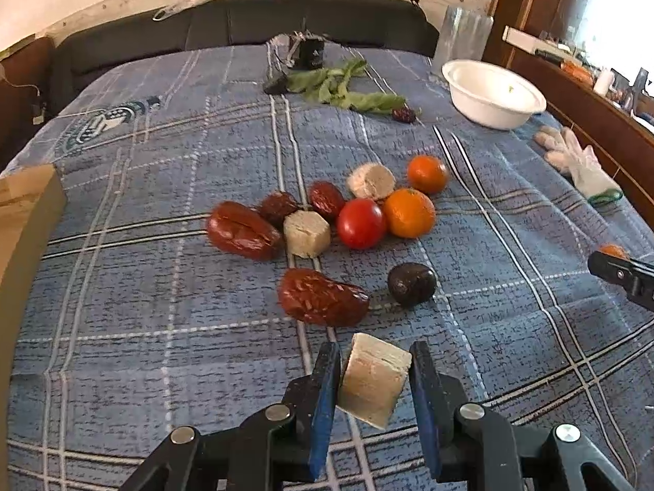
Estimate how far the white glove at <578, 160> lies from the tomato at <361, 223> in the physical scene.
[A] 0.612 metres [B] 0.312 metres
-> B
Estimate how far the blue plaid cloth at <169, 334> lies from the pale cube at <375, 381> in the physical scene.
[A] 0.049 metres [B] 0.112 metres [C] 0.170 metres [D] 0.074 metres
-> B
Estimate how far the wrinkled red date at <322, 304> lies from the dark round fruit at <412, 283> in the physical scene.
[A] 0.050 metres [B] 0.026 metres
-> A
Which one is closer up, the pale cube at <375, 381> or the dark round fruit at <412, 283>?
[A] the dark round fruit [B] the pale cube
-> B
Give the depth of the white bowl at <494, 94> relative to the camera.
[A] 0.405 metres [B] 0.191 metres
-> A
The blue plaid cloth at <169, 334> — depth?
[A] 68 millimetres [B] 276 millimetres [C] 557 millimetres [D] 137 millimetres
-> D
